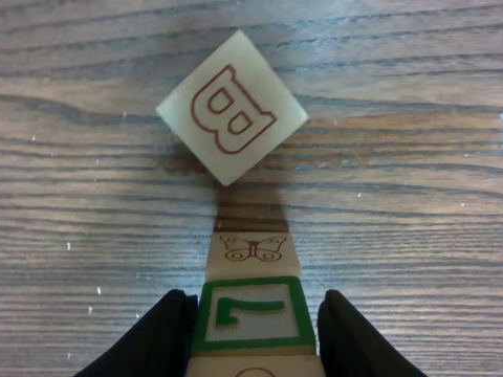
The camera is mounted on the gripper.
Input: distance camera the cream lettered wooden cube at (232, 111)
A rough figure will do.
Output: The cream lettered wooden cube at (232, 111) sits about 9 cm away.
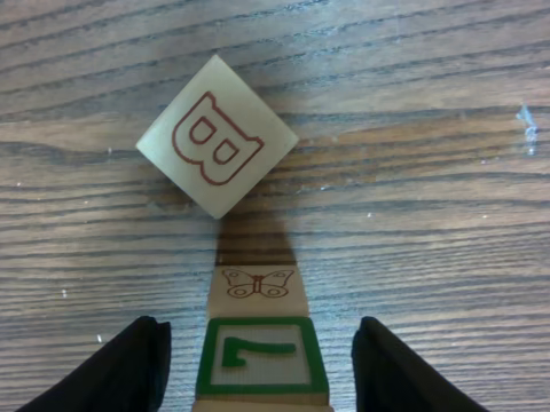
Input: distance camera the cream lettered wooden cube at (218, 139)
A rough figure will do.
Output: The cream lettered wooden cube at (218, 139) sits about 9 cm away.
